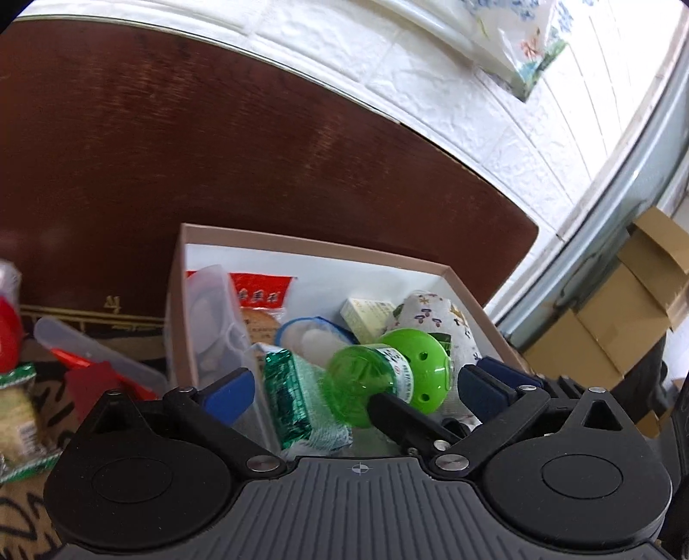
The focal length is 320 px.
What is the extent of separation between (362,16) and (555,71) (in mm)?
282

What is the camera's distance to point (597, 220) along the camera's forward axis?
62.3 centimetres

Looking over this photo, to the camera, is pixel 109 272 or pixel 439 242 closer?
pixel 109 272

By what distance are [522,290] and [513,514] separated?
75.2 centimetres

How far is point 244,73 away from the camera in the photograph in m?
0.151

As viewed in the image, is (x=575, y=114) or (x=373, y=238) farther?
(x=575, y=114)

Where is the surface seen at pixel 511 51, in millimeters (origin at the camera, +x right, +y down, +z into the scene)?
(123, -193, 181)

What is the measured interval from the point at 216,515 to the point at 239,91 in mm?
204

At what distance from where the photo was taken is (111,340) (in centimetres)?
21.6

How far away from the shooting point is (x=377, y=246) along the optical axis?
0.312 metres

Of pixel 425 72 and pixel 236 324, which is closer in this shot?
pixel 236 324

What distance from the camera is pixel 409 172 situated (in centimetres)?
26.4

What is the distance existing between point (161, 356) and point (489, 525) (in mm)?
275

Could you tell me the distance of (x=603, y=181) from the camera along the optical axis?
0.525 metres

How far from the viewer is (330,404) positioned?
0.526 feet

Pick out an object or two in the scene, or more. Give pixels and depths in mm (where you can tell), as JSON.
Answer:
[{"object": "red-labelled snack bag", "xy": [258, 288], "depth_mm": 262}, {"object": "open cardboard box", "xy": [309, 250], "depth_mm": 260}, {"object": "green foil packet", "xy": [286, 396], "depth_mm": 152}, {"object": "small pale carton", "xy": [366, 312], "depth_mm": 335}, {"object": "clear plastic container", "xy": [215, 318]}, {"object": "snack packet", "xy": [17, 409]}]

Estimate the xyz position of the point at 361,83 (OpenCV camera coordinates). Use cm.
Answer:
(0.4, -16.5, 21.6)

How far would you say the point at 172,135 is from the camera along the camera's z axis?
0.157 m
